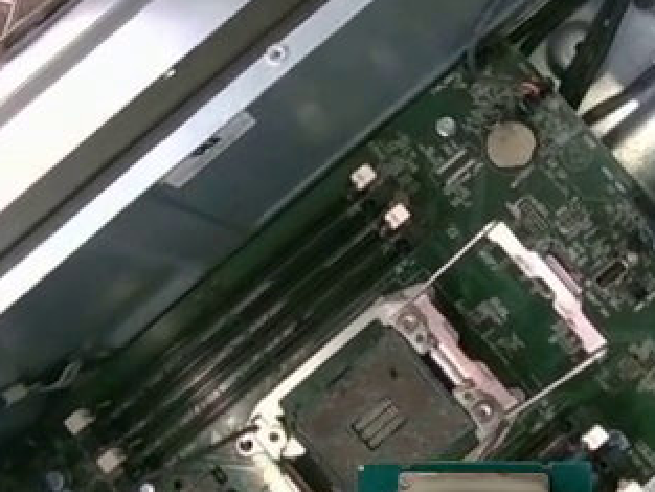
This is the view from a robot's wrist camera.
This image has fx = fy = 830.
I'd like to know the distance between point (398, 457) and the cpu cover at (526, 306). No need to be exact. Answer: approximately 8 cm
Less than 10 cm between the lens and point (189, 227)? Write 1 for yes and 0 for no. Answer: 0
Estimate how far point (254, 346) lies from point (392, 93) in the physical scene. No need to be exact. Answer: approximately 12 cm
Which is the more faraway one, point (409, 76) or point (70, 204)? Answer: point (409, 76)
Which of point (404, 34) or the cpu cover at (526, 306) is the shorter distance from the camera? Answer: point (404, 34)
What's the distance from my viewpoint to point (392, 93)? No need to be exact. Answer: approximately 32 cm
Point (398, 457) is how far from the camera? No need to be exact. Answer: approximately 33 cm
